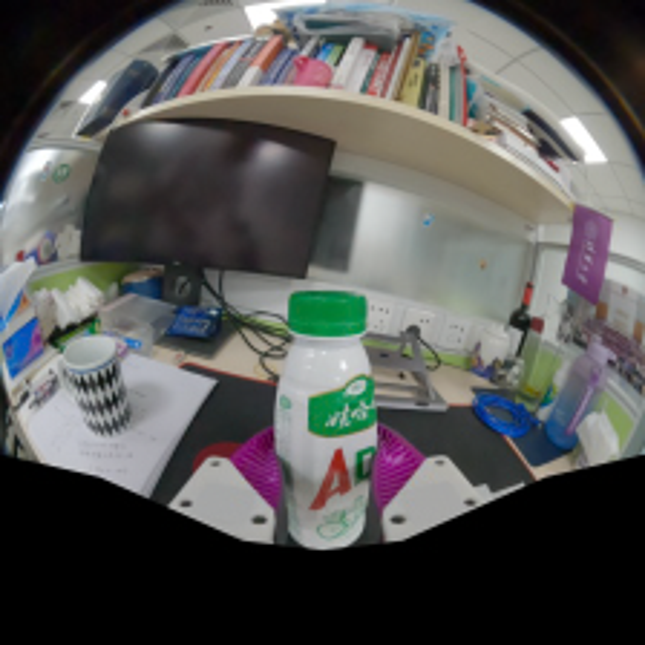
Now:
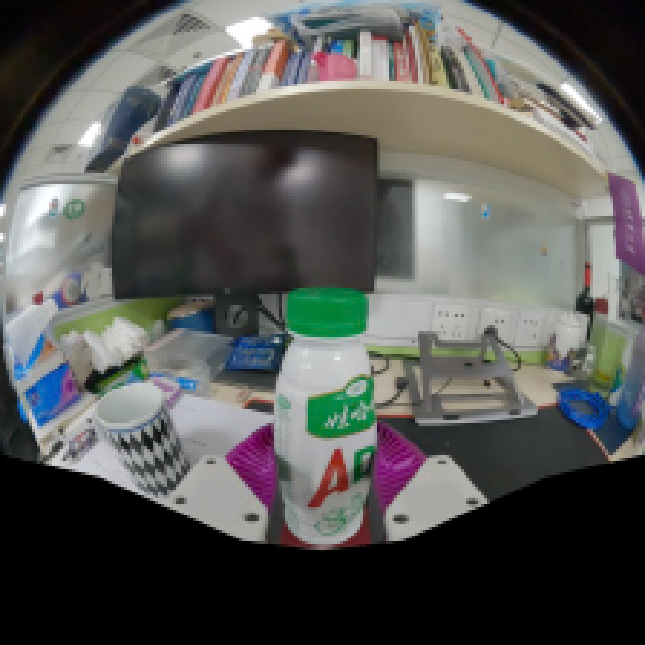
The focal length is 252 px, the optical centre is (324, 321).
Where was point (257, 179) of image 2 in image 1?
[220, 165]
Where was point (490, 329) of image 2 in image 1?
[413, 328]
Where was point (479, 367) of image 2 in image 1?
[395, 359]
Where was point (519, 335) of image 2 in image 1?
[444, 338]
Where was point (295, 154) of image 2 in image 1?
[259, 145]
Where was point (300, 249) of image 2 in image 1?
[246, 232]
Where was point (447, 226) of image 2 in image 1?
[388, 228]
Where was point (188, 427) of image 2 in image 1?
[132, 381]
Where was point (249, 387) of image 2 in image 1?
[185, 351]
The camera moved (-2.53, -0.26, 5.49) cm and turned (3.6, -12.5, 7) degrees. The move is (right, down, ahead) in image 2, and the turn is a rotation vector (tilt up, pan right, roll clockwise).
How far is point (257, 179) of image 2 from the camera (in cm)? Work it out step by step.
Same point in image 1: (220, 165)
Lens distortion: too large to triangulate
Depth by eye ≈ 39.7 cm
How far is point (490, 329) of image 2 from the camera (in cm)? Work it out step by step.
Same point in image 1: (413, 328)
Lens distortion: too large to triangulate
Depth by eye ≈ 47.7 cm
